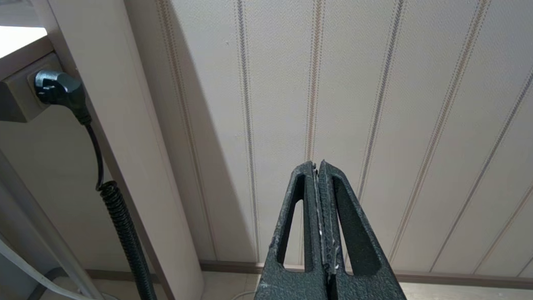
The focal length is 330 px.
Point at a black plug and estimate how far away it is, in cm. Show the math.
Location: (58, 88)
Opposite edges: (59, 104), (74, 78)
Size in pixels = sqrt((74 - 59)^2 + (104 - 78)^2) = 30 px
Real size: about 3.2 cm
Depth = focal length * real size / size in pixels = 330 * 3.2 / 30 = 35.2 cm
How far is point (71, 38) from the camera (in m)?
0.365
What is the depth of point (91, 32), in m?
0.402
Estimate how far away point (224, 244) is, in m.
0.886
